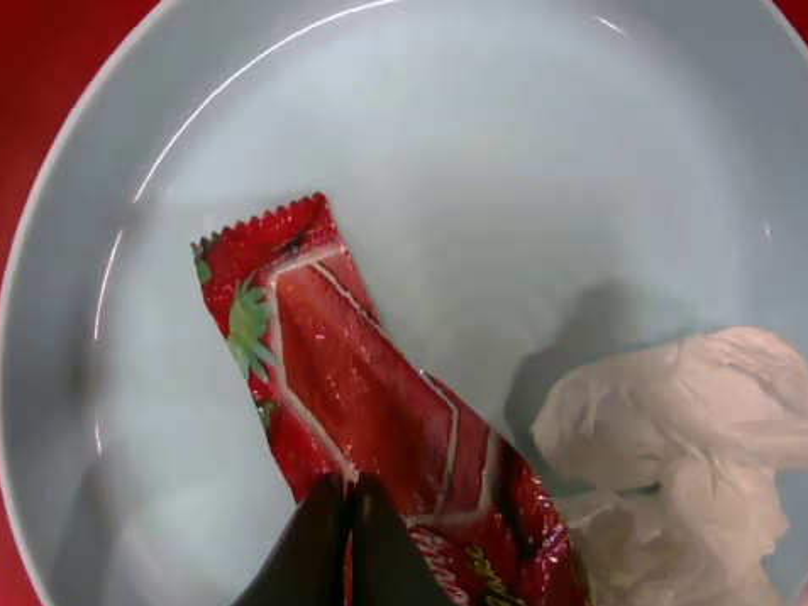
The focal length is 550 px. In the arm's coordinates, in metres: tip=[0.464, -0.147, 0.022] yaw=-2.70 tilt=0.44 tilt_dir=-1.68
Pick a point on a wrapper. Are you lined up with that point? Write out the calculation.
Wrapper: at (353, 390)
Going straight down, the gripper lands at: (331, 468)
Offset right in the picture ≈ 0.005 m
Offset up in the picture ≈ 0.015 m
Picture right, in the arm's axes = (cos(yaw), sin(yaw)) = (cos(-2.70), sin(-2.70)) = (-0.904, -0.427)
Picture up, in the arm's axes = (-sin(yaw), cos(yaw)) = (0.427, -0.904)
Move = offset right · picture right + offset up · picture up = 0.005 · (-0.904, -0.427) + 0.015 · (0.427, -0.904) = (0.002, -0.016) m
Target = tip + move = (0.464, -0.147) + (0.002, -0.016) = (0.466, -0.163) m
Length of the move = √(0.002² + (-0.016)²) = 0.016 m
Lined up (within 0.02 m)? 0.016 < 0.02, so yes
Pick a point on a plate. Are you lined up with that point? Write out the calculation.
Plate: at (488, 171)
Going straight down, the gripper lands at: (331, 468)
Offset right in the picture ≈ 0.039 m
Offset up in the picture ≈ 0.062 m
Picture right, in the arm's axes = (cos(yaw), sin(yaw)) = (cos(-2.70), sin(-2.70)) = (-0.904, -0.427)
Picture up, in the arm's axes = (-sin(yaw), cos(yaw)) = (0.427, -0.904)
Move = offset right · picture right + offset up · picture up = 0.039 · (-0.904, -0.427) + 0.062 · (0.427, -0.904) = (-0.009, -0.073) m
Target = tip + move = (0.464, -0.147) + (-0.009, -0.073) = (0.455, -0.220) m
Length of the move = √((-0.009)² + (-0.073)²) = 0.074 m
Lined up (within 0.02 m)? 0.074 ≥ 0.02, so no
